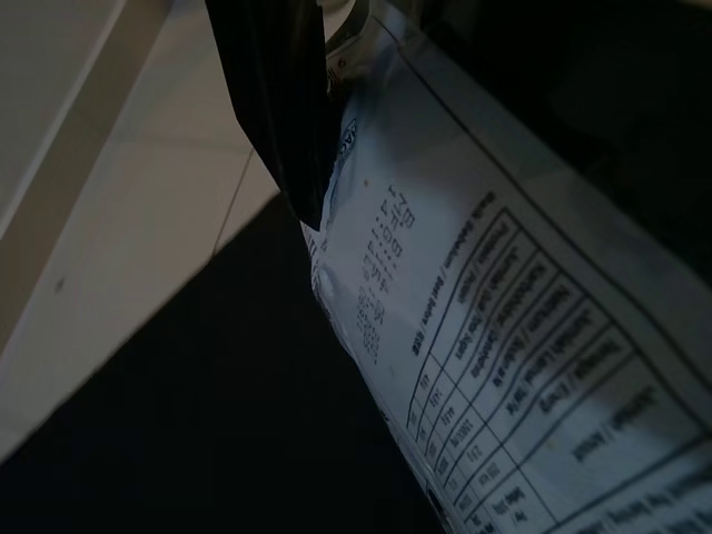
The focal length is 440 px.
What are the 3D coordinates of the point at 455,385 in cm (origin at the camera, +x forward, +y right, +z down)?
(7.9, 1.7, 2.0)

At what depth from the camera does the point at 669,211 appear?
0.07 metres

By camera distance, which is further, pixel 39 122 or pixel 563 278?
pixel 39 122

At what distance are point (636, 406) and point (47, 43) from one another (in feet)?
3.67

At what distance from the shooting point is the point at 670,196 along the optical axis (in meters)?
0.07

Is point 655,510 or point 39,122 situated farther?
point 39,122

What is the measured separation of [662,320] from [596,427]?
0.02 meters

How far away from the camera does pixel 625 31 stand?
2.77 inches

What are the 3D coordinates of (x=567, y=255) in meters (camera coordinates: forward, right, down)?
(0.077, 0.037, -0.003)

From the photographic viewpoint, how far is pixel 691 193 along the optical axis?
0.07 m

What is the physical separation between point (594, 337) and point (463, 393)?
24 mm

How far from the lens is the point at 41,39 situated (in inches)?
32.94

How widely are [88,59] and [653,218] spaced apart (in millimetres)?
1138

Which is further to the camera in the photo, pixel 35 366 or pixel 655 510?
pixel 35 366

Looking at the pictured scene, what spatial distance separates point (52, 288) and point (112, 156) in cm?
30.2

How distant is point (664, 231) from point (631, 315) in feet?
0.05

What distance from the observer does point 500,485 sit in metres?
0.08

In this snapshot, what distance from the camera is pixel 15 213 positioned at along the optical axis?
32.33 inches

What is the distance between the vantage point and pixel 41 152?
859 mm

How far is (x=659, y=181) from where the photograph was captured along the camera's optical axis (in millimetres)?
69

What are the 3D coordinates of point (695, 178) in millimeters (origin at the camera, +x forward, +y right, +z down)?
(65, 50, -14)
